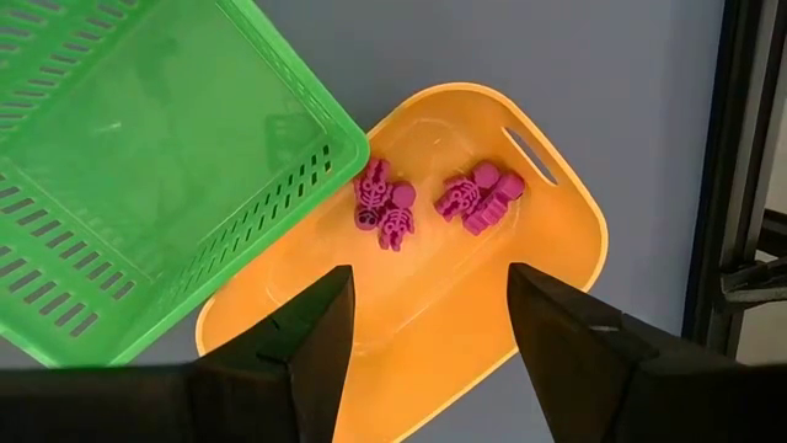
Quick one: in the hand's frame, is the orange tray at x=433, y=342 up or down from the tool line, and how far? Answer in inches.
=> Down: 2.8 in
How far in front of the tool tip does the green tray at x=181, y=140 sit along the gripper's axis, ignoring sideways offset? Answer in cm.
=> 9.0 cm
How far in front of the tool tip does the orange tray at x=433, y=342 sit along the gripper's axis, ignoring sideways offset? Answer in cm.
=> 7.1 cm
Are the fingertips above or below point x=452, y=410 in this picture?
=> Above
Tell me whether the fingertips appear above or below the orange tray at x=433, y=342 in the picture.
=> Above
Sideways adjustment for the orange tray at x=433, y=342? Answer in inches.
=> Right: 0.4 in
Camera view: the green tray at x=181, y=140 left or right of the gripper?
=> Left
